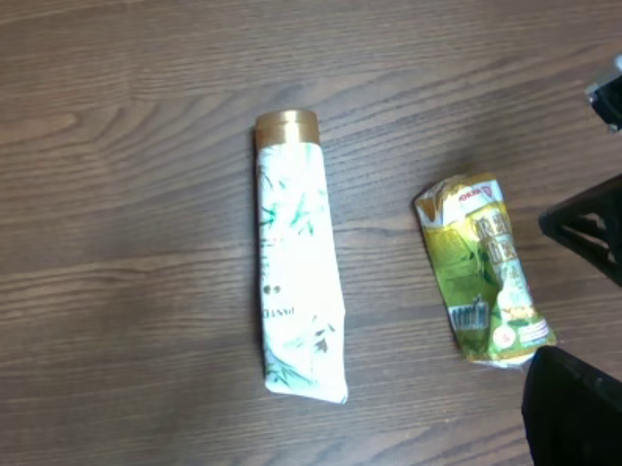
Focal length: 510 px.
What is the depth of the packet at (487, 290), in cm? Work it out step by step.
True size ≈ 13.9 cm
Opposite edges: (447, 178), (515, 366)
Size in pixels = √((515 − 447)² + (366 − 178)²) = 200 px
Depth = focal length × true size / size in pixels = 510 × 13.9 / 200 = 35.4 cm
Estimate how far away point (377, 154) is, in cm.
41.2
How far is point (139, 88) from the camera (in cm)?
41.5
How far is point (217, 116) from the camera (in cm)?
41.3
